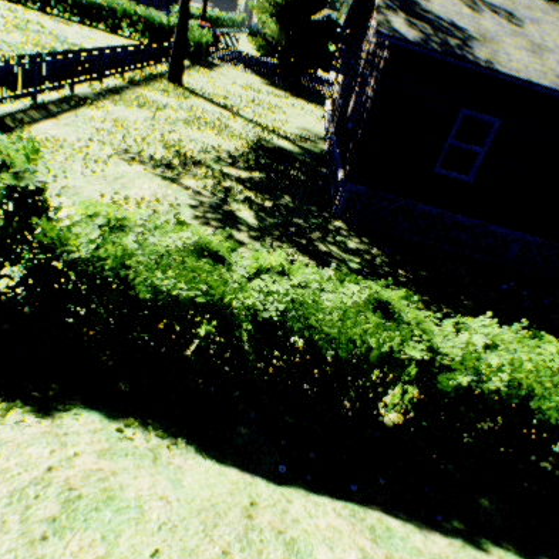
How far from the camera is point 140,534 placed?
3.10 m

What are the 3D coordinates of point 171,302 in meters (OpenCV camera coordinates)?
(-1.11, 0.24, 4.72)

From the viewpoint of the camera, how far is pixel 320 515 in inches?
160

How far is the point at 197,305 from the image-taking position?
4.82 meters

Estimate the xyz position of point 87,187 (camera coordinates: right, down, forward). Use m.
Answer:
(-4.15, -2.00, 9.99)

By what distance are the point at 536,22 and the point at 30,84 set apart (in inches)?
568

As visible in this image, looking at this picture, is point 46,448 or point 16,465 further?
point 46,448

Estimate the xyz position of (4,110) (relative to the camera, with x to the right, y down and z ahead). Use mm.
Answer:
(-7565, -4669, 12834)

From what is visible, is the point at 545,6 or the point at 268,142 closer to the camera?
the point at 545,6

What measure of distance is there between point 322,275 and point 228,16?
77259 millimetres

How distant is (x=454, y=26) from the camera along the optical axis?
10397 mm

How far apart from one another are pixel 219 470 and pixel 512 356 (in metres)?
3.49

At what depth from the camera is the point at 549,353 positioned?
5.23m

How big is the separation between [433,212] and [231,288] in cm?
902

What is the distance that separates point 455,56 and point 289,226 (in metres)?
5.00

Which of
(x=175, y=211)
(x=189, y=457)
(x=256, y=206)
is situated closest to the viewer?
(x=189, y=457)

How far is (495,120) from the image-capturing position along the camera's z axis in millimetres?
10941

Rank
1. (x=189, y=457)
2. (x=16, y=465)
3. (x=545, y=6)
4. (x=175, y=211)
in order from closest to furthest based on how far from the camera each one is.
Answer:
(x=16, y=465)
(x=189, y=457)
(x=175, y=211)
(x=545, y=6)

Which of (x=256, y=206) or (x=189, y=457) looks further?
(x=256, y=206)

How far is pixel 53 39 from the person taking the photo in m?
24.1

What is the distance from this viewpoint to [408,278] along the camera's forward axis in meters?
10.4

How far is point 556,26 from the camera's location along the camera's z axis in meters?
12.5

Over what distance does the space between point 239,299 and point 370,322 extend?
1434 mm
